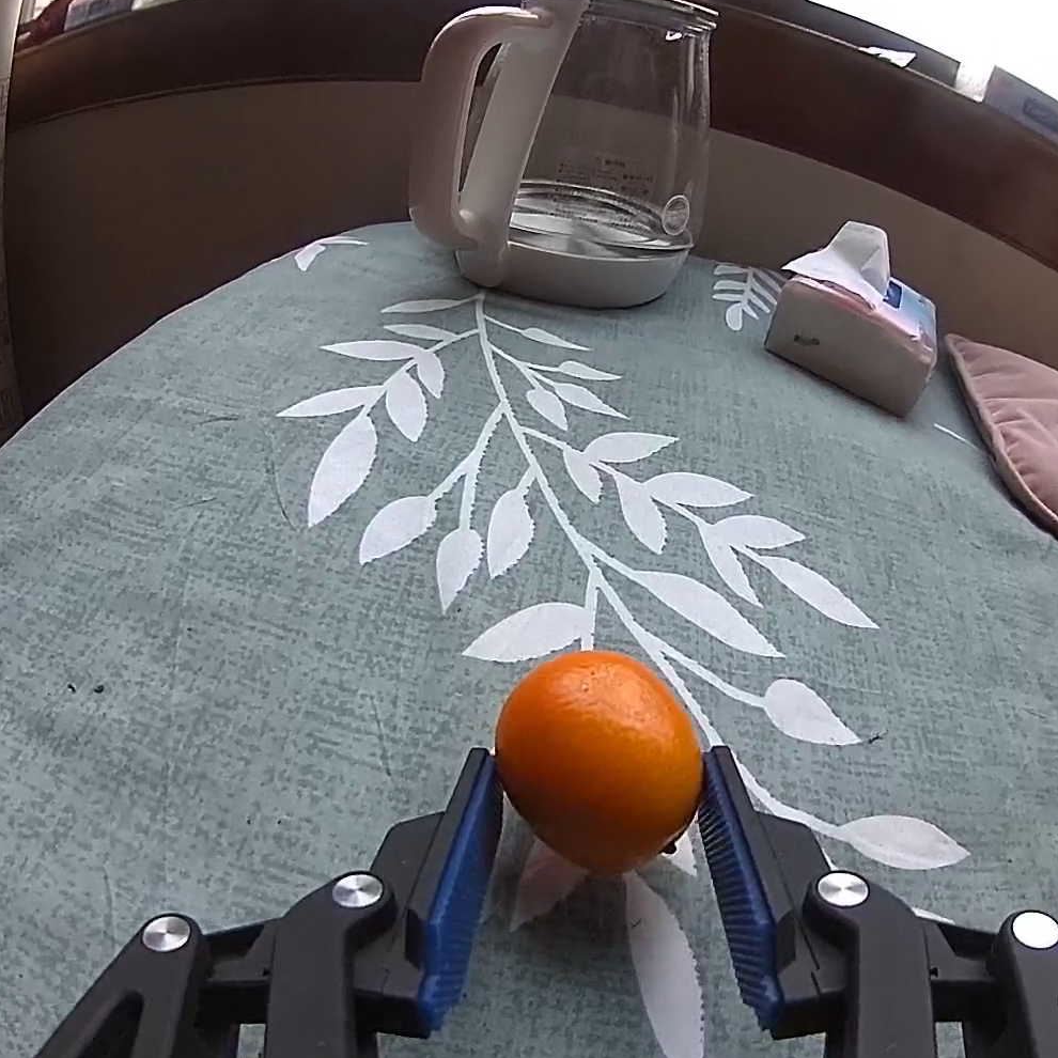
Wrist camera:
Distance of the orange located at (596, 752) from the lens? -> Estimated at 0.104 m.
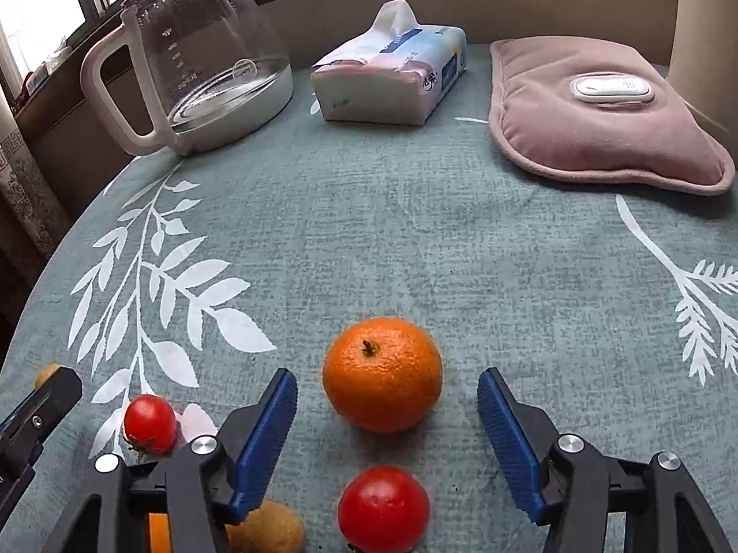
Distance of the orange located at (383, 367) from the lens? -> Estimated at 0.104 m.
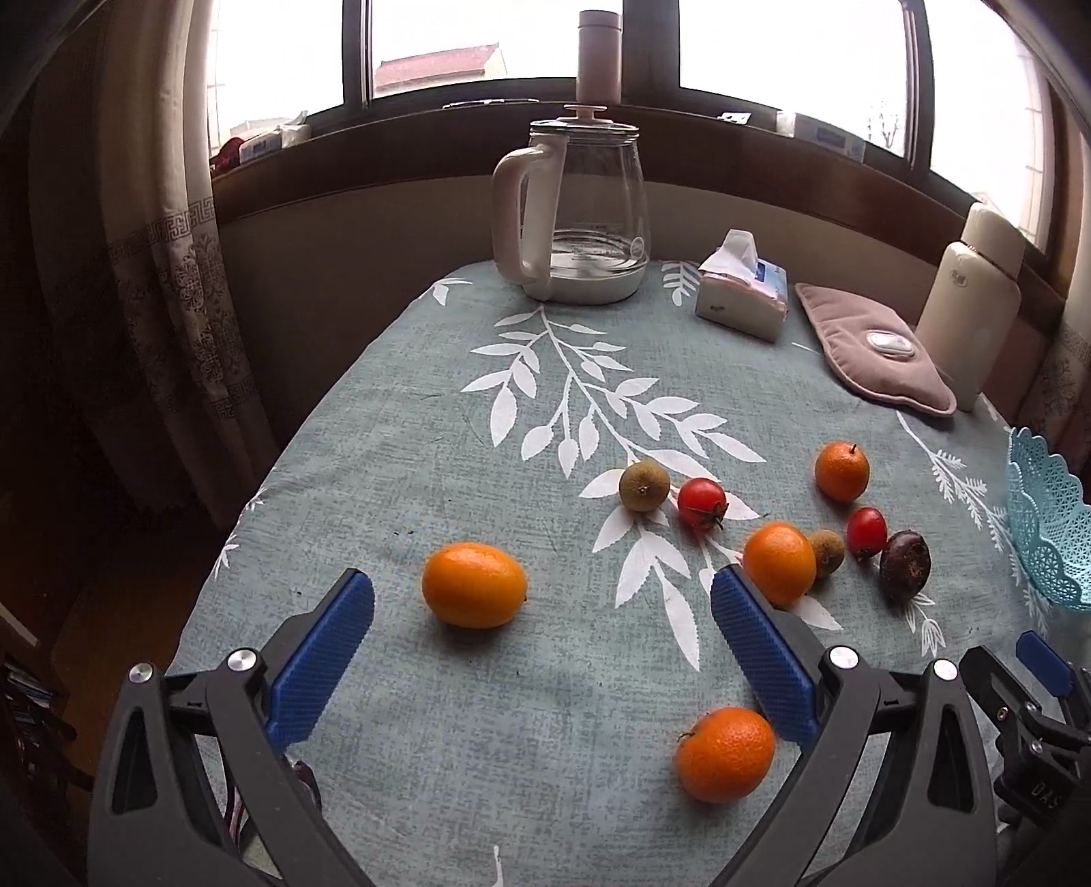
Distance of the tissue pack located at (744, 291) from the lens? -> Estimated at 0.349 m.
